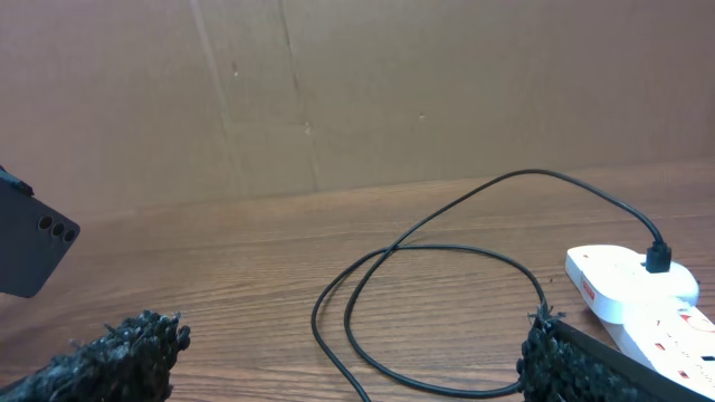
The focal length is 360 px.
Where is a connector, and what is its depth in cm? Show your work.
Position in the image: (659, 256)
Edges: (658, 242), (658, 273)
Apparent size = 273 − 242 = 31 px
Real size ≈ 2.3 cm
Depth = focal length × real size ÷ apparent size = 360 × 2.3 ÷ 31 = 26.7 cm
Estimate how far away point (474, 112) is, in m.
0.576
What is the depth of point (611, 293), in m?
0.274
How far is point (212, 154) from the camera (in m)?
0.666
